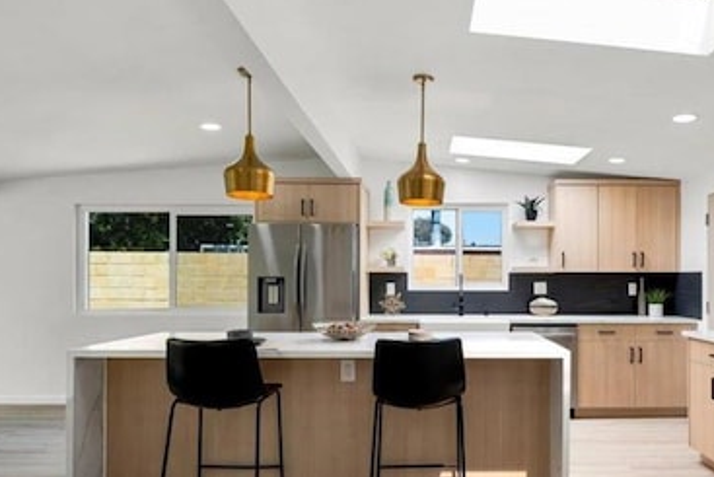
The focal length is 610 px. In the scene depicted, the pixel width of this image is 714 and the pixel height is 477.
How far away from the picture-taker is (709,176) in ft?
16.4

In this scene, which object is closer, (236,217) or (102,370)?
(102,370)

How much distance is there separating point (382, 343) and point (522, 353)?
0.72 meters

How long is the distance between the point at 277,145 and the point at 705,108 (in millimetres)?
3648

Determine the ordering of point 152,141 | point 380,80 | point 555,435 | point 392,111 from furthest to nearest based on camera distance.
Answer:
point 152,141, point 392,111, point 380,80, point 555,435

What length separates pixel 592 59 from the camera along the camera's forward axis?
3.02 m

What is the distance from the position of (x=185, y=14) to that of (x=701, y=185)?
4.47m

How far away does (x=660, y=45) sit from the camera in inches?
110

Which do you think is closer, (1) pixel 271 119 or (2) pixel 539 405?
(2) pixel 539 405

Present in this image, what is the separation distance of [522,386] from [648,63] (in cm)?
180

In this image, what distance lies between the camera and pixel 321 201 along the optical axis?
5.62m

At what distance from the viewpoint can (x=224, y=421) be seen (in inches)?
132

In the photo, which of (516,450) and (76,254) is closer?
(516,450)

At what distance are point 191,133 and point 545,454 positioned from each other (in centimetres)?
363

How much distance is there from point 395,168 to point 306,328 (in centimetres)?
193

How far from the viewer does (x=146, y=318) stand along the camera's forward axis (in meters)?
6.36

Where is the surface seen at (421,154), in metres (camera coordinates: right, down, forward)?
(0.35, -0.44, 3.25)

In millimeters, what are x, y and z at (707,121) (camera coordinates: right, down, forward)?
(2266, -758, 3719)

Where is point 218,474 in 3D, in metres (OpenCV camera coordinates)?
(-0.74, 1.29, 3.36)

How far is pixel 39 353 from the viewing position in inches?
254

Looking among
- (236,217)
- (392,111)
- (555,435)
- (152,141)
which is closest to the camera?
(555,435)

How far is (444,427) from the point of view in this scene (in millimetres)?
3187

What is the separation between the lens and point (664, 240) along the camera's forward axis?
5.51 m
